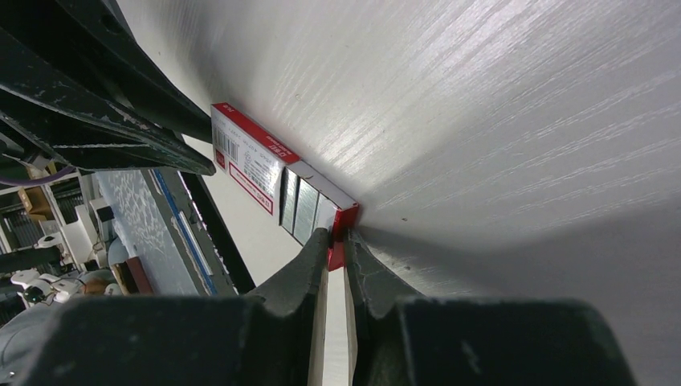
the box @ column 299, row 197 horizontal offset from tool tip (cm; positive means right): -1.6
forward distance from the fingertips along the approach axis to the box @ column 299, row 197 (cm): 1.7
